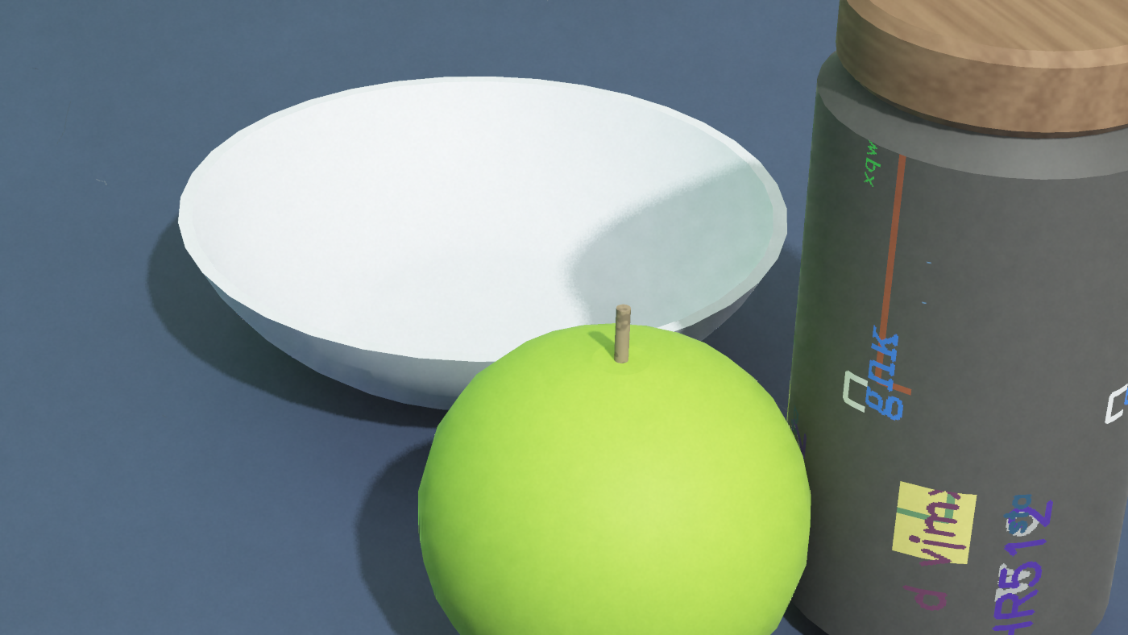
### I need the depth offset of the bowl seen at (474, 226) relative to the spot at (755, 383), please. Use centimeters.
Close to 15.0cm.

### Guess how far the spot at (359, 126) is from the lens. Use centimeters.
It's 55.7cm away.

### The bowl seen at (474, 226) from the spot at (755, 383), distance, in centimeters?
The distance is about 16.4cm.

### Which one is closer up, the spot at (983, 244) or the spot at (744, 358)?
Should be the spot at (983, 244).

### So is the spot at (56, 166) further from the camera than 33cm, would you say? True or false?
true

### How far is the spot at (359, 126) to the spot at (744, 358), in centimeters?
Estimated: 11.1cm.

